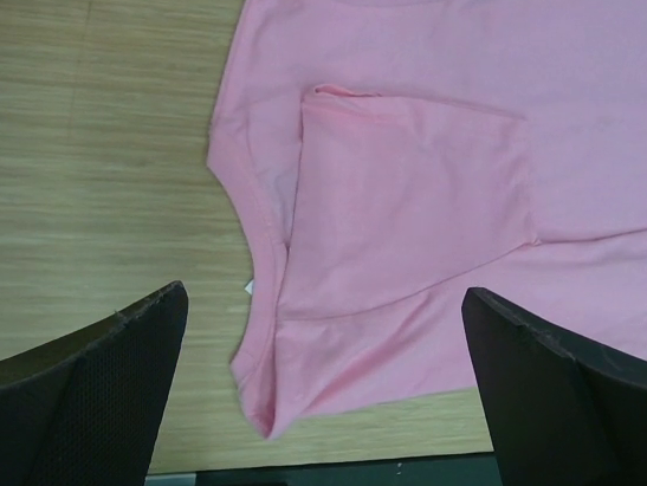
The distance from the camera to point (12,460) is 68 millimeters.
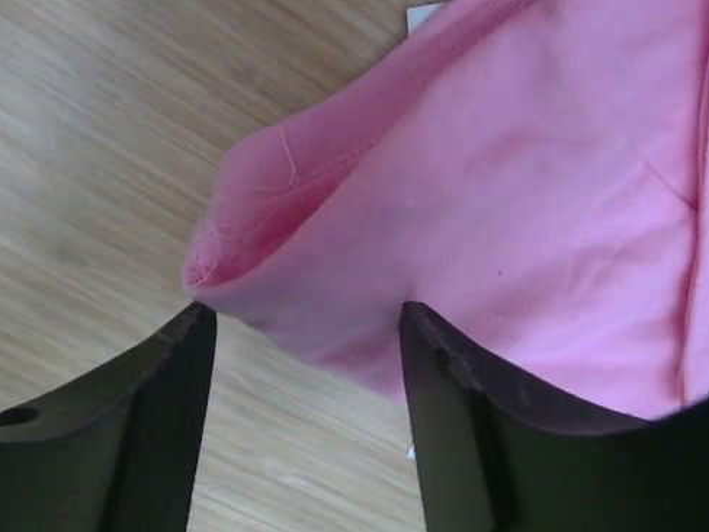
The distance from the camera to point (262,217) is 145 millimeters.
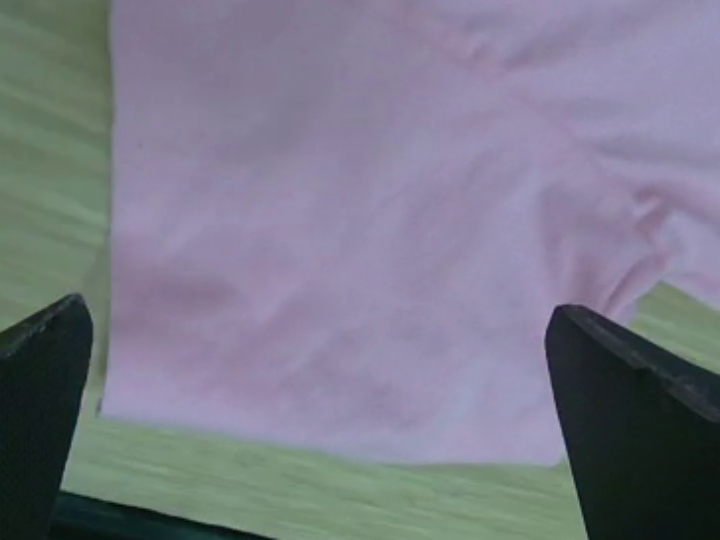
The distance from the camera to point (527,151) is 266 millimeters.
